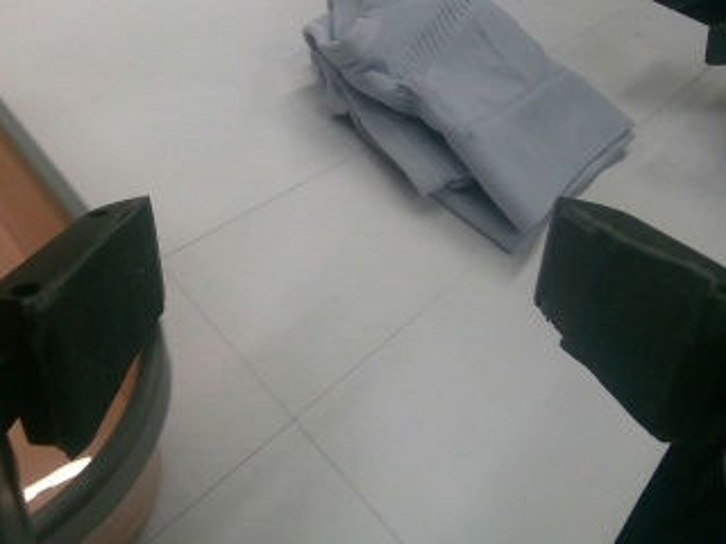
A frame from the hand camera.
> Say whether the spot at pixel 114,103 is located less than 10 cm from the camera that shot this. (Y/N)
N
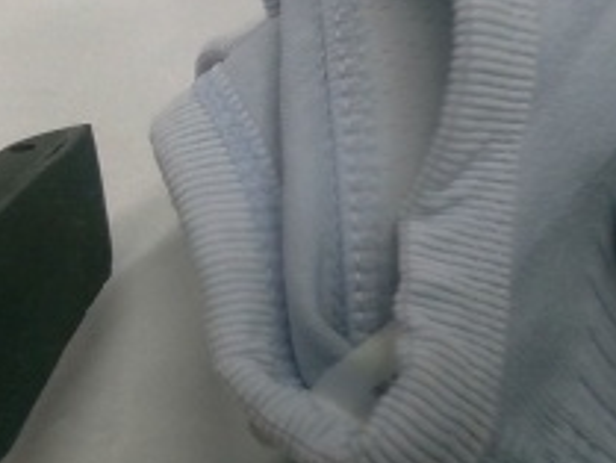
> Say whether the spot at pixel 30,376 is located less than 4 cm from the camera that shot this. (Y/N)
N
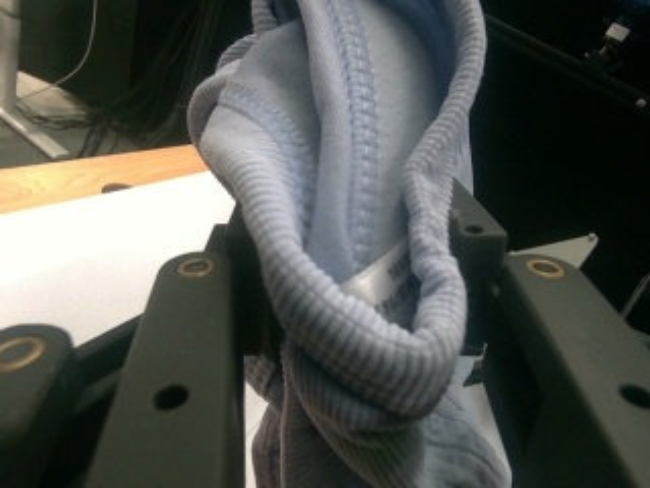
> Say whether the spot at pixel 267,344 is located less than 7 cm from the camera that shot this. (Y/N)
N
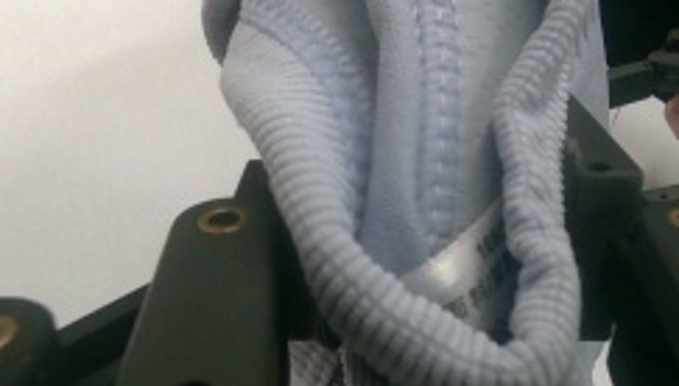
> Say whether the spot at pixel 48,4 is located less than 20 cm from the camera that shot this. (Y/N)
N
